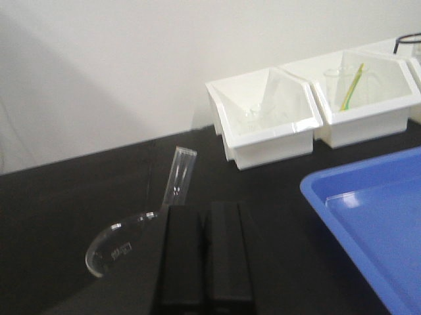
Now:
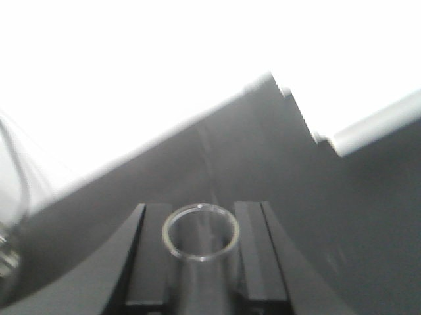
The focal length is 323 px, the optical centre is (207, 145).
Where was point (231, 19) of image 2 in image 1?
[196, 72]
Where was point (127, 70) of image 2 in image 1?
[109, 82]
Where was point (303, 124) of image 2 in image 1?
[225, 152]
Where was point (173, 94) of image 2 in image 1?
[138, 111]
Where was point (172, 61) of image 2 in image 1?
[145, 86]
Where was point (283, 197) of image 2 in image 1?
[198, 188]
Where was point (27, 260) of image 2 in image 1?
out of view
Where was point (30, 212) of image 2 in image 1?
out of view
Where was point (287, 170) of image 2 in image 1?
[205, 175]
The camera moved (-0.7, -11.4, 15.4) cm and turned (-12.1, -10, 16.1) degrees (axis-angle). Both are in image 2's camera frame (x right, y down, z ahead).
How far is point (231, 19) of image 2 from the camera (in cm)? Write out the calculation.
Match in image 1: (196, 72)
Lens distortion: small
With the camera's turn undone = (196, 72) rotated by (12.1, 10, -16.1) degrees = (222, -6)
Parallax in y = -6 - 19 = -25 px
Pixels from centre = -6 - 145 = -151 px
Depth = (focal length * move down - pixels from centre * move ahead) / parallax = (323 * (-11.4) - (-151) * 15.4) / (-25) = (-3682.2 - (-2325.4)) / (-25) = -1356.8 / (-25) = 54.3 cm
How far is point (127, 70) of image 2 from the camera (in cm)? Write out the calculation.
Match in image 1: (109, 82)
Lens distortion: small
With the camera's turn undone = (109, 82) rotated by (12.1, 10, -16.1) degrees = (141, 35)
Parallax in y = 35 - 70 = -35 px
Pixels from centre = 35 - 145 = -110 px
Depth = (focal length * move down - pixels from centre * move ahead) / parallax = (323 * (-11.4) - (-110) * 15.4) / (-35) = (-3682.2 - (-1694)) / (-35) = -1988.2 / (-35) = 56.8 cm
